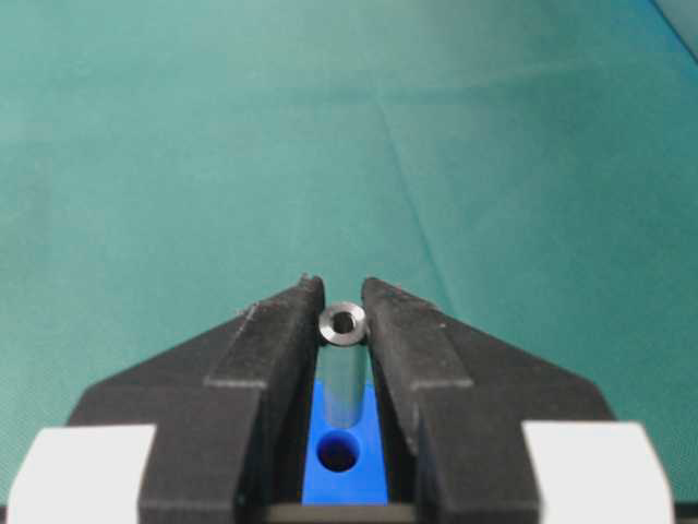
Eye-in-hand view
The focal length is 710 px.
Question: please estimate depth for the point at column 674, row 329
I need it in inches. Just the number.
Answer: 12.0

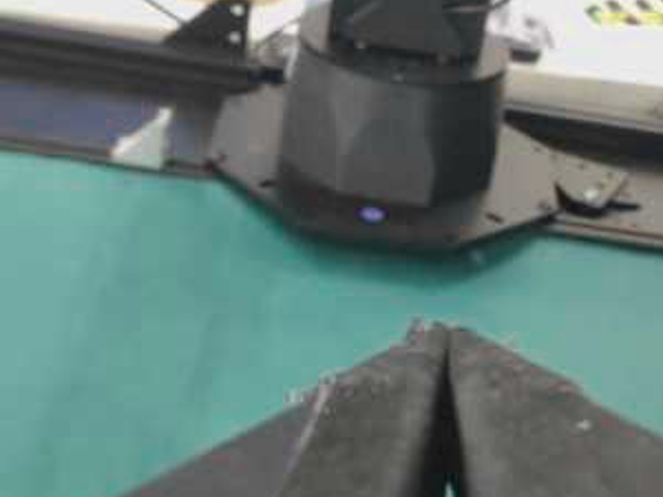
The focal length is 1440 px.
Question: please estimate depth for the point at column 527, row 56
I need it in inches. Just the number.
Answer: 42.6

